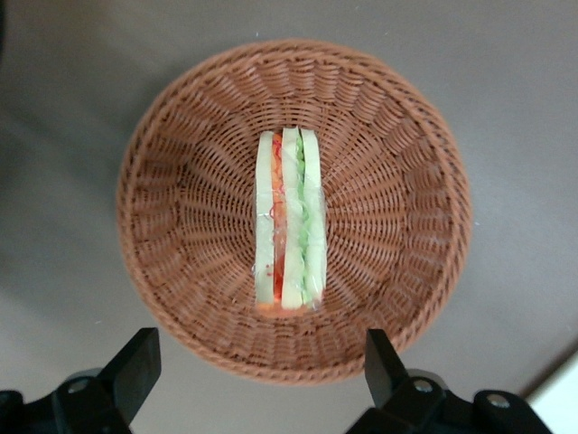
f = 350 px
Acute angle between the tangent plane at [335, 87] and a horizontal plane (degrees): 62
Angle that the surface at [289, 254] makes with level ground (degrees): 40
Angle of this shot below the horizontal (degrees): 77
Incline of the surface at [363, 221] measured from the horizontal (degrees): 8
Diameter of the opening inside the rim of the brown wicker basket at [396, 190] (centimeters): 27.4
